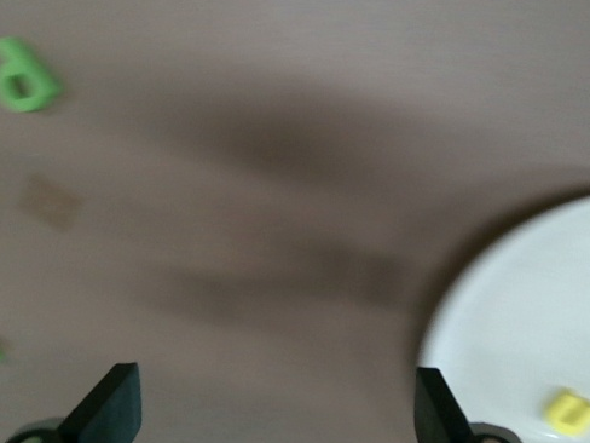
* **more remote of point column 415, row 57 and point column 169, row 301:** point column 169, row 301
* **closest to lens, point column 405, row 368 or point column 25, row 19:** point column 25, row 19
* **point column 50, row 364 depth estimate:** 28.6 cm
